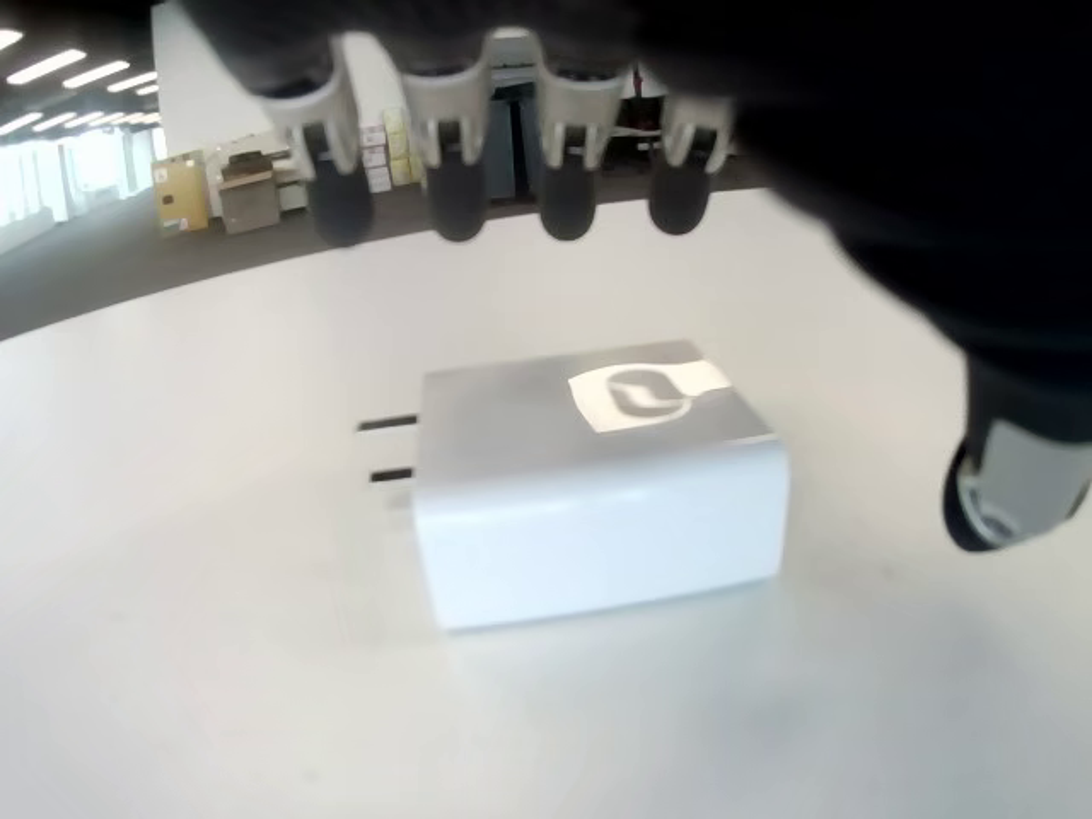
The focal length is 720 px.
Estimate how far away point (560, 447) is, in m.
0.12
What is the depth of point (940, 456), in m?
0.16
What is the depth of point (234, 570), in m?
0.15
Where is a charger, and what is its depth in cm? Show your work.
Position in the image: (599, 485)
Endpoints: (413, 505), (785, 455)
Size in the image = √((785 − 413)² + (505 − 455)²) = 375 px
Physical size ≈ 6.4 cm
Distance = focal length × physical size ÷ size in the image = 720 × 6.4 ÷ 375 = 12.3 cm
